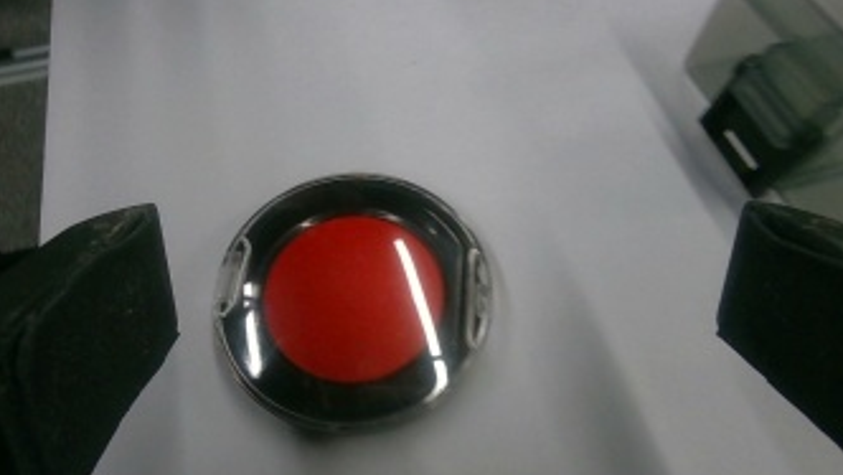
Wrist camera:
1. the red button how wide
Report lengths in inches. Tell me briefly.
Approximately 1.6 inches.
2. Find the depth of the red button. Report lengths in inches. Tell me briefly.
Somewhere near 4.8 inches.
